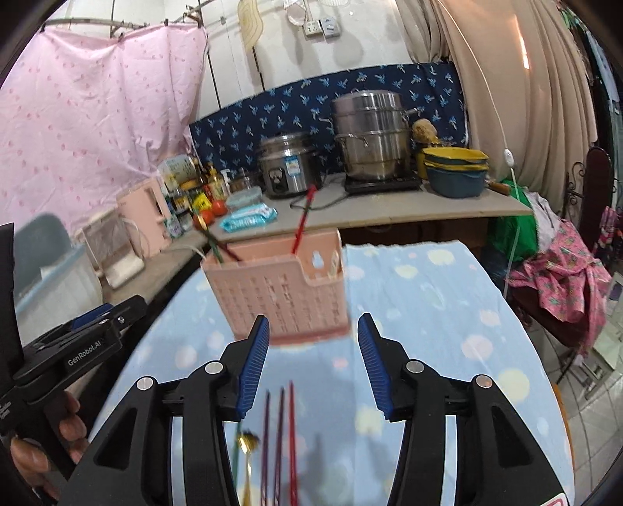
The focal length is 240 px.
> Checking: how far is the steel steamer pot at 374,136 from my camera right now? [inches]
27.6 in
> Checking: how far is pixel 167,81 from my camera right now? [inches]
31.0 in
> Checking: how far is the pink slotted utensil holder at 280,296 from my camera right now? [inches]
12.1 in
> Checking: how far is the rice cooker at 288,167 from my camera right now? [inches]
34.8 in
> Checking: how far is the counter at 409,202 from my camera right now? [inches]
27.1 in
> Checking: how far is the gold spoon at 247,444 from my camera right now? [inches]
8.2 in
> Camera distance of pixel 277,331? [inches]
13.3 in
